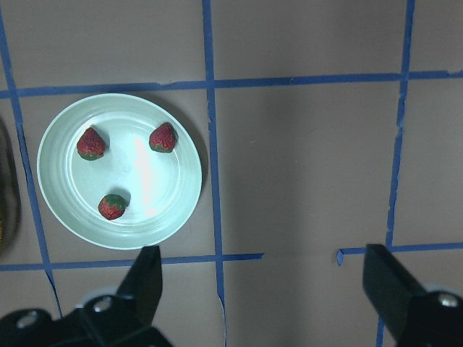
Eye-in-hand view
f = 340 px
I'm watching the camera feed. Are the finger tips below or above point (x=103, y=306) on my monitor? above
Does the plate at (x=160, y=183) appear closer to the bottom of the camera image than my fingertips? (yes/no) no
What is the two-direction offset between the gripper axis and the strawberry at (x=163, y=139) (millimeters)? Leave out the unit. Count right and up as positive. [-103, 28]
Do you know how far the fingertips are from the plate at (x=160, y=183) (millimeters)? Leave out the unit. 296
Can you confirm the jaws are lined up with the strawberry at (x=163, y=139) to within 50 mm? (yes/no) no
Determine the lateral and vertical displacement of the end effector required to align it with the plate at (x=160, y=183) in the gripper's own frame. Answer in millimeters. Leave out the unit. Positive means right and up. [-116, -32]
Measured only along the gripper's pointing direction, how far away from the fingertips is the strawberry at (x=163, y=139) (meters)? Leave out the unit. 0.242
